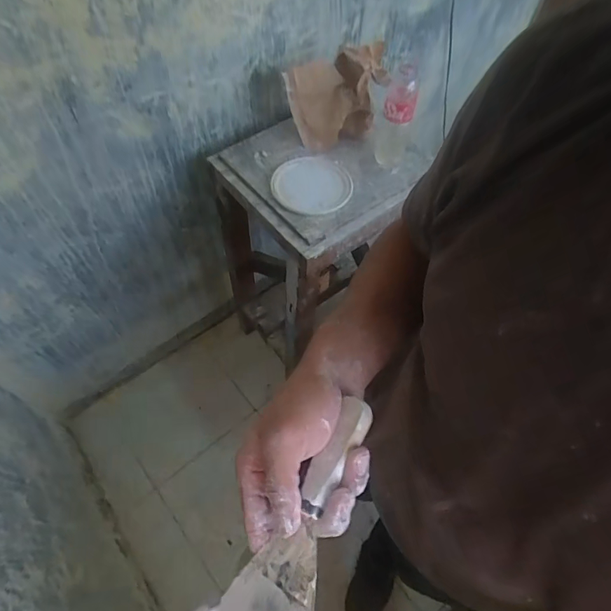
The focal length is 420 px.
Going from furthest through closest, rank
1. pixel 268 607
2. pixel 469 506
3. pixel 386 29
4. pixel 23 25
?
pixel 386 29
pixel 23 25
pixel 469 506
pixel 268 607

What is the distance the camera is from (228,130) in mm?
1088

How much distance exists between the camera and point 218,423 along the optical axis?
59.39 inches

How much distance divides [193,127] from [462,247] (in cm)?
93.0

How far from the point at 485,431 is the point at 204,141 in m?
1.01

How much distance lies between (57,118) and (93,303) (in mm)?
524

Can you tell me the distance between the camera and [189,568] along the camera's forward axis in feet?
4.05

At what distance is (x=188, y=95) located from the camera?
0.96 meters

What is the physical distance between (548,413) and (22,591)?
79.2 centimetres

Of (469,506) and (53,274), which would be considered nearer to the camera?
(469,506)

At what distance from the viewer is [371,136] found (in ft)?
3.36

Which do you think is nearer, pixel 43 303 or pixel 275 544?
pixel 275 544

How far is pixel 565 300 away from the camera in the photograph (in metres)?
0.21

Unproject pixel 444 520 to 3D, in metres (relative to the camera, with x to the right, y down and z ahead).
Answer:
(0.114, 0.177, 0.346)

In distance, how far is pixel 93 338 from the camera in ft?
4.17

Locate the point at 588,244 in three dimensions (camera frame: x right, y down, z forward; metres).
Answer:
(0.139, -0.030, 0.206)

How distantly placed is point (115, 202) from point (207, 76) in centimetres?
36.5

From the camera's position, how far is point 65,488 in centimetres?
110.2

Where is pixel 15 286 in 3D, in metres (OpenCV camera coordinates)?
(-0.676, -0.043, 0.982)

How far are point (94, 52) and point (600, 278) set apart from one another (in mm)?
900

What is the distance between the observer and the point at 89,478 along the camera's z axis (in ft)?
4.38

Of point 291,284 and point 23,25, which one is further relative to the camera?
point 291,284

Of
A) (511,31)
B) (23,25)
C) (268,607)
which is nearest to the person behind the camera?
(268,607)
